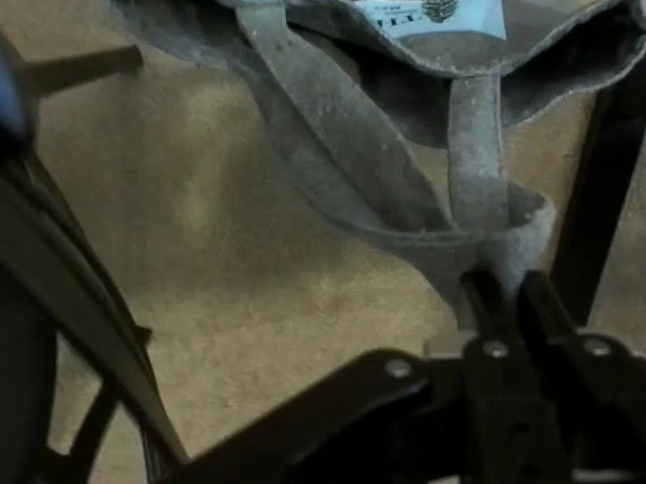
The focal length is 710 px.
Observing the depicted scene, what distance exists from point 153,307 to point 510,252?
0.936 m

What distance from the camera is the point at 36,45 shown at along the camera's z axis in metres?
0.924

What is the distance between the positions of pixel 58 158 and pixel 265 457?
94.1cm

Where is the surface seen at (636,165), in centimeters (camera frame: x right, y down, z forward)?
(50.9, -12.5, 110.9)

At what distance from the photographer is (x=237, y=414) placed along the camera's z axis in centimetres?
111.5

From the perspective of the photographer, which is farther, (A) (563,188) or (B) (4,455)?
(A) (563,188)

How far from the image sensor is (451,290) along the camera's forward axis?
0.171 m

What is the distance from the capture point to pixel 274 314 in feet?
3.534

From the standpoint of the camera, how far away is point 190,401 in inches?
43.10

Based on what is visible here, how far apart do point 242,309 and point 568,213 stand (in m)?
0.521

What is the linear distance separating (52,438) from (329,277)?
1.547ft

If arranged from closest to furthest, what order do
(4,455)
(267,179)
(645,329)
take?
(4,455) → (267,179) → (645,329)

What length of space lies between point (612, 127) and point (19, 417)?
0.842 meters

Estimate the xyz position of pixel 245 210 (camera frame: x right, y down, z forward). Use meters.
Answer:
(-0.110, -0.045, 1.025)

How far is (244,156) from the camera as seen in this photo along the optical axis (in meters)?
1.005

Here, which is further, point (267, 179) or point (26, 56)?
point (267, 179)

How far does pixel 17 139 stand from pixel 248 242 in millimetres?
925

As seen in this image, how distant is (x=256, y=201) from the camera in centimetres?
102.4

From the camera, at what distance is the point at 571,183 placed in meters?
1.096

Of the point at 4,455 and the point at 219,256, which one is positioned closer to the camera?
the point at 4,455

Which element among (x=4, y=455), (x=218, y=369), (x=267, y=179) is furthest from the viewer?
(x=218, y=369)

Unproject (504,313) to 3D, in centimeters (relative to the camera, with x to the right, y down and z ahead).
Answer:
(3.7, 1.5, 14.2)

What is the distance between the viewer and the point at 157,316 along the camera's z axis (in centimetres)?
104.8
